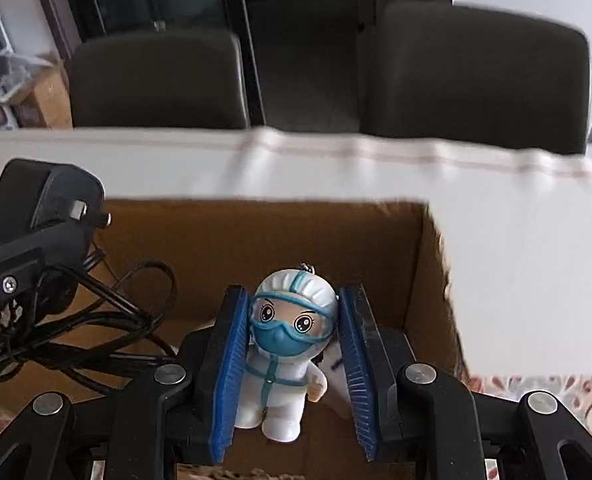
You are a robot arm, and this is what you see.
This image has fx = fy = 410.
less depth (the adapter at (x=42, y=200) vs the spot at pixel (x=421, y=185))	The adapter at (x=42, y=200).
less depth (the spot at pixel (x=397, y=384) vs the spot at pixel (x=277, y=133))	The spot at pixel (x=397, y=384).
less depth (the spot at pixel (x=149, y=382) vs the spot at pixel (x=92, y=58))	The spot at pixel (x=149, y=382).
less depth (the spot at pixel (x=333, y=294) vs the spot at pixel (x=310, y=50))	The spot at pixel (x=333, y=294).
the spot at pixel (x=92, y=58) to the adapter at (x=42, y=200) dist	628 mm.
